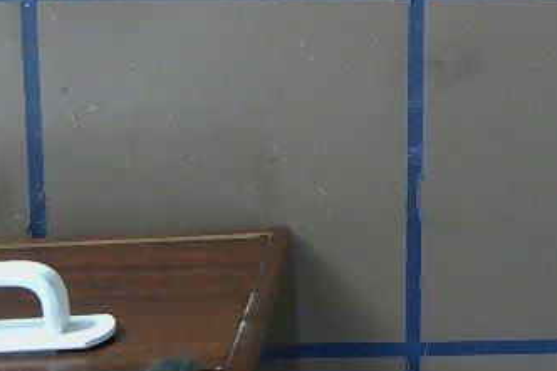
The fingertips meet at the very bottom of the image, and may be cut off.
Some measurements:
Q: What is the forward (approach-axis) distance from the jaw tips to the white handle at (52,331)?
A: around 21.2 centimeters
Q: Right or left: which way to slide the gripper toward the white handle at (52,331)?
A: left
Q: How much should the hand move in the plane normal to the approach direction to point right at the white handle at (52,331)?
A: 16.8 centimeters to the left and 8.6 centimeters down
